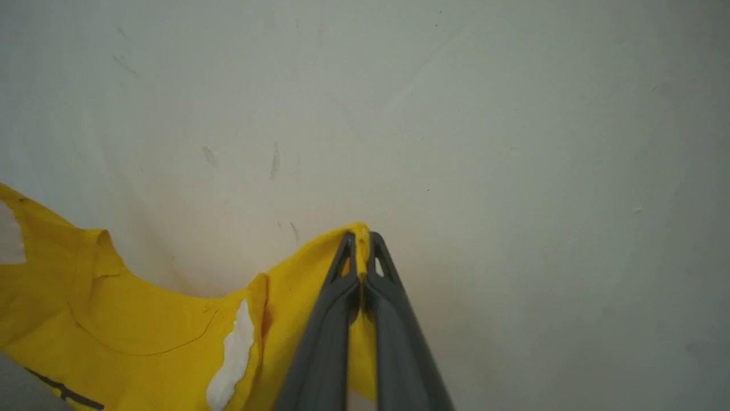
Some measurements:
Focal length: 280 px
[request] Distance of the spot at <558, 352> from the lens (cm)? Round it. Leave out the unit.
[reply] 17
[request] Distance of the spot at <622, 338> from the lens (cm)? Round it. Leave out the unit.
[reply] 16
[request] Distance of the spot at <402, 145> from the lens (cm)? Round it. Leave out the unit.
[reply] 16
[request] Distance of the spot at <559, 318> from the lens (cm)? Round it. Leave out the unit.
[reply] 16
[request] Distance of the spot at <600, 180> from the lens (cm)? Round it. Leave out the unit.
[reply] 13
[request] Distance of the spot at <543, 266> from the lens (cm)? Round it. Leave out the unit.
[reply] 16
